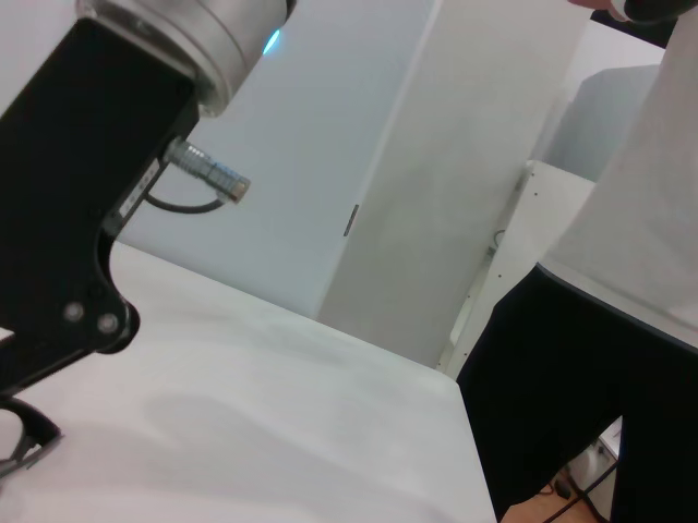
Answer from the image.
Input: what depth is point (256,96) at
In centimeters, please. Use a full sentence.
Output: The camera sees point (256,96) at a depth of 79.5 cm.
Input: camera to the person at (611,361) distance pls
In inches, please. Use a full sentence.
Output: The person at (611,361) has a depth from the camera of 32.8 in.
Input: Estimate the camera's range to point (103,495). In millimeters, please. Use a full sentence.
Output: Point (103,495) has a depth from the camera of 339 mm.
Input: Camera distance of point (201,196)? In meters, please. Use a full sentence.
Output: Point (201,196) lies at roughly 0.820 m from the camera.
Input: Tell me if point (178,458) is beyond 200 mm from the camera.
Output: yes
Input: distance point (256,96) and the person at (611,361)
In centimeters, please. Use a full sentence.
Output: The estimated distance from the person at (611,361) to point (256,96) is 54.4 cm.
